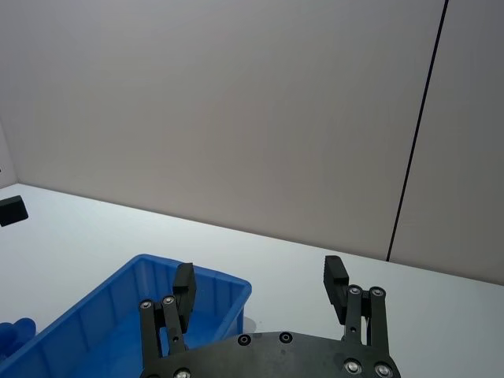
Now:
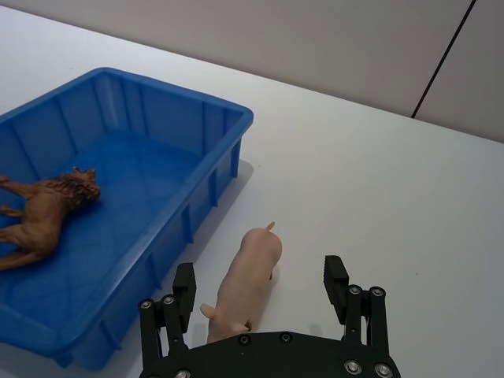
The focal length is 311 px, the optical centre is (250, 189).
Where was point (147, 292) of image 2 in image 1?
out of view
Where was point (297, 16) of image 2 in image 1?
[281, 192]
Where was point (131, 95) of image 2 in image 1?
[161, 274]
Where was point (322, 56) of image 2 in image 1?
[305, 218]
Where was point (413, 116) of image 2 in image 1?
[387, 259]
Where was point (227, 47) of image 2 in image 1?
[231, 215]
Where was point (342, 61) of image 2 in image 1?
[321, 221]
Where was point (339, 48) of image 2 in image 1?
[317, 212]
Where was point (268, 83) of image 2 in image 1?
[266, 242]
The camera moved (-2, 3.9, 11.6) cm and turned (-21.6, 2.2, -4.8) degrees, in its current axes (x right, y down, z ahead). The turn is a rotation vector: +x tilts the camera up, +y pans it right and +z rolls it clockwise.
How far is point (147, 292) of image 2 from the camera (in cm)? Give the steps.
Match in image 1: out of view, so can't triangulate
Estimated depth ≈ 21.7 cm
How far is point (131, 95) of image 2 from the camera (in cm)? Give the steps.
Match in image 1: (161, 274)
Lens distortion: small
Corrected for the turn = (161, 274) rotated by (21.6, -2.2, 4.8) degrees = (148, 147)
Parallax in y = 147 − 95 = 52 px
Pixels from centre = 147 − 189 = -42 px
Depth = (focal length × move down − pixels from centre × move ahead) / parallax = (311 × 3.9 − (-42) × 11.6) / 52 = (1212.9 − (-487.2)) / 52 = 1700.1 / 52 = 32.7 cm
